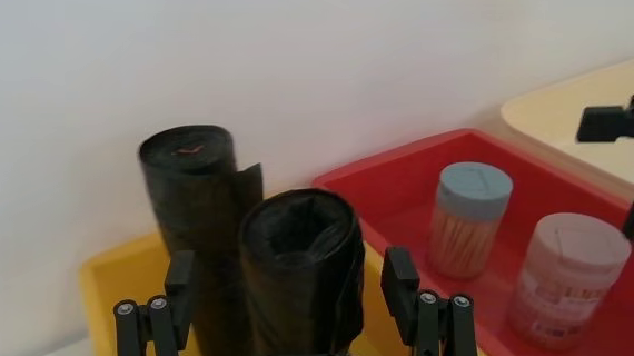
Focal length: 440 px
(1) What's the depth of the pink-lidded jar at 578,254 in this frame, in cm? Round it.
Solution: 25 cm
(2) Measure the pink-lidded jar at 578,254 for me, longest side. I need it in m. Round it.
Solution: 0.09 m
